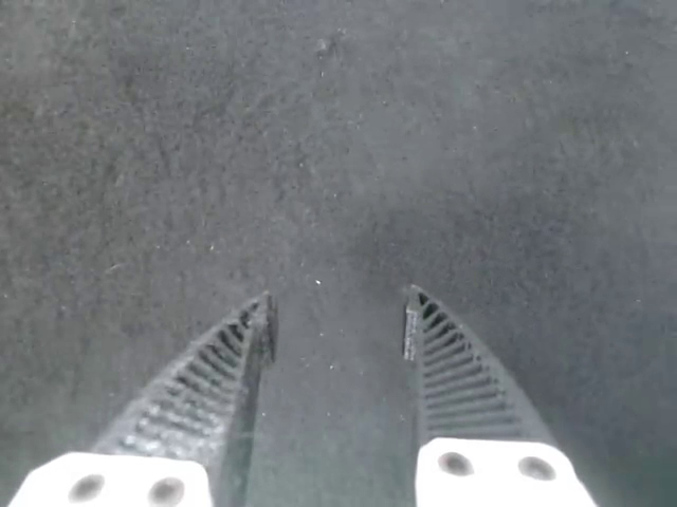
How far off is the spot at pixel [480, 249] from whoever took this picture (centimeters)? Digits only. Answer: 17.0
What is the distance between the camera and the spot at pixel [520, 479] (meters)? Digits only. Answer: 0.074
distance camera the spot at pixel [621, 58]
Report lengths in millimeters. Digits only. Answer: 177
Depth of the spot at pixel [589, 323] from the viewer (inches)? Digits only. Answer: 6.5
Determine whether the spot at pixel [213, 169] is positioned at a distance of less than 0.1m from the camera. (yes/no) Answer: no
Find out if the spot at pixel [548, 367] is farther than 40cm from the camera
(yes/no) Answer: no
